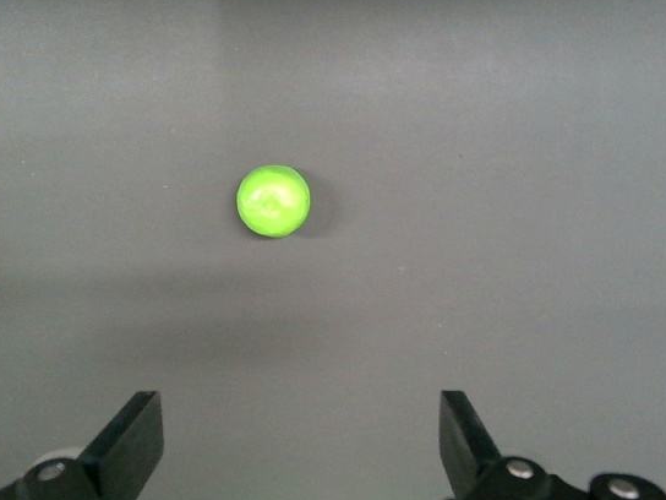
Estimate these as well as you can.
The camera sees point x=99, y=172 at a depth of 53 cm.
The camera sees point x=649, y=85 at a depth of 52 cm.
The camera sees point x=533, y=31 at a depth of 51 cm.
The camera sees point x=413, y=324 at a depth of 58 cm.
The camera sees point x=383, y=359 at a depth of 59 cm.
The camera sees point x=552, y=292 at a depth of 58 cm.
